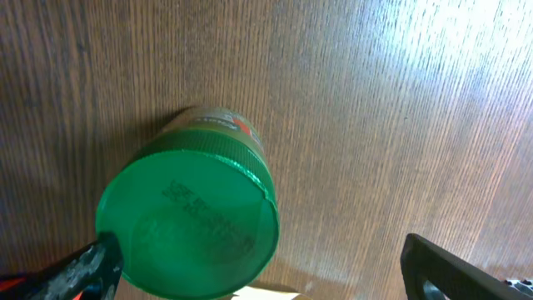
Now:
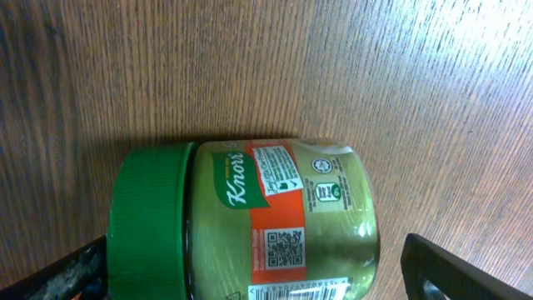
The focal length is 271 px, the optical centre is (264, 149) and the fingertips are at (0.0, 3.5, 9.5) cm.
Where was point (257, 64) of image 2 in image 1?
[232, 69]
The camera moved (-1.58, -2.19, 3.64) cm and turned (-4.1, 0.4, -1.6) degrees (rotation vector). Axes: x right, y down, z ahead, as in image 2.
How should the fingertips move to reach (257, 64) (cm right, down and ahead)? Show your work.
Match in image 1: (232, 69)
Lens distortion: small
Without the rotation = (232, 69) rotated by (4.1, -0.4, 1.6) degrees = (232, 46)
Disparity in x = 232 − 257 = -25 px
Pixels from centre = 232 − 264 = -32 px
Depth = (focal length × move right − pixels from centre × move ahead) ÷ disparity = (271 × (-1.58) − (-32) × 3.64) ÷ (-25) = (-428.18 − (-116.48)) ÷ (-25) = -311.7 ÷ (-25) = 12.5 cm
Right of the camera = (x − centre x) × depth ÷ focal length = (257 − 264) × 12.5 ÷ 271 = -0.3 cm
Down from the camera = (y − centre y) × depth ÷ focal length = (64 − 149) × 12.5 ÷ 271 = -3.9 cm
Offset = (right, down, depth) − fingertips = (-0.3, -3.9, 12.5) − (0.0, 3.5, 9.5) = (-0.3, -7.4, 3.0) cm
If I closed now, would that point be between the fingertips? no
